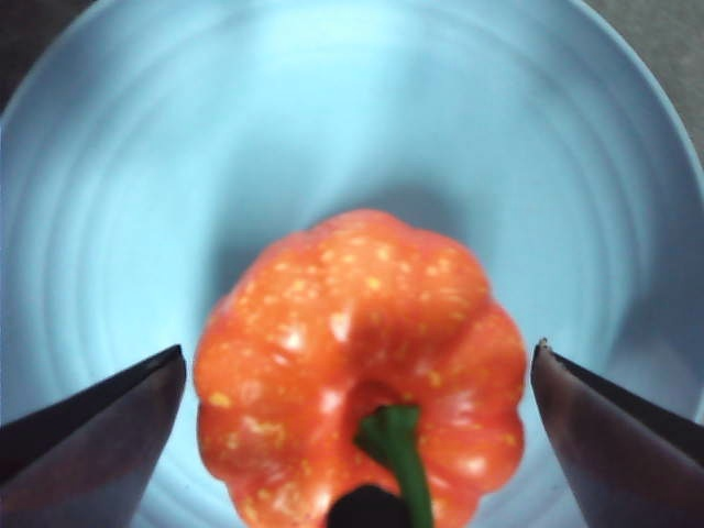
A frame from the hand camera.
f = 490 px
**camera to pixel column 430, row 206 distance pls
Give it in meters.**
0.156 m.

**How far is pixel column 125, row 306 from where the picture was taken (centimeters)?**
15.4 cm.

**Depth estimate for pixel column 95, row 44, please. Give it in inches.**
5.2 in.

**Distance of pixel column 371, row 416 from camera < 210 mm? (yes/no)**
Yes.

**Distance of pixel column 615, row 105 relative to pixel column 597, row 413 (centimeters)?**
8.7 cm.

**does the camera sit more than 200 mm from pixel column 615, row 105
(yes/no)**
No.

